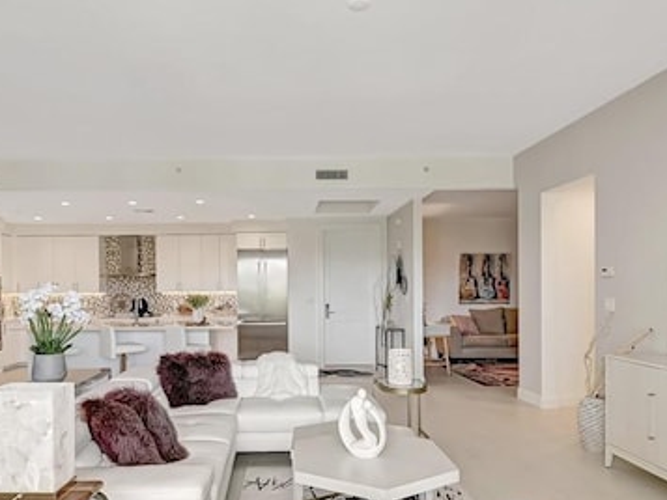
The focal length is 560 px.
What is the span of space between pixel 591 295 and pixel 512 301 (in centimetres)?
428

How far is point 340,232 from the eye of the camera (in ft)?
30.5

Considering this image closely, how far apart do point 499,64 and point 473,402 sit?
3.81m

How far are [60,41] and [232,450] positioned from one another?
8.77 feet

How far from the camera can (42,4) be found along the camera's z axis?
2.85 metres

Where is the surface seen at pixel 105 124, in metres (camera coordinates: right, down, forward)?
(-2.02, -1.11, 4.90)

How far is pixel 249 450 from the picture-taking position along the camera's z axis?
12.8 ft

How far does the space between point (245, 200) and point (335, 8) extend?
14.0 feet

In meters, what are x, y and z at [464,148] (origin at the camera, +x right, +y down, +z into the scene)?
(1.39, -1.08, 6.31)

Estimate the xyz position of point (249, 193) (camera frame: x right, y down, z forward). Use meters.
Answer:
(-1.00, -0.65, 6.54)

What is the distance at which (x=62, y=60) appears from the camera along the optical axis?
3531mm

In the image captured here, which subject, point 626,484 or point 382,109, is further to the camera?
point 382,109

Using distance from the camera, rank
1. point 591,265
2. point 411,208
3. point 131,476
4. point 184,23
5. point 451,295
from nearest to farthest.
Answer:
point 131,476 → point 184,23 → point 591,265 → point 411,208 → point 451,295

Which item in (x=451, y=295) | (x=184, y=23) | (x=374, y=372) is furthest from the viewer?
(x=451, y=295)

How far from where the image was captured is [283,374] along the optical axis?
4.56 metres

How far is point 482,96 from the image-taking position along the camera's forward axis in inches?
179

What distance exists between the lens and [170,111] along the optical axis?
4.63m

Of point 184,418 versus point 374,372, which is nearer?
point 184,418

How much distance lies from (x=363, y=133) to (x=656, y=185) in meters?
2.46

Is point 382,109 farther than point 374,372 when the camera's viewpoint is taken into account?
No

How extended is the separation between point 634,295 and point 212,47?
3.63 metres

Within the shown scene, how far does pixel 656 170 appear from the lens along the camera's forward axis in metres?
4.36

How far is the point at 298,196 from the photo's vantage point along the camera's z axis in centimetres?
695
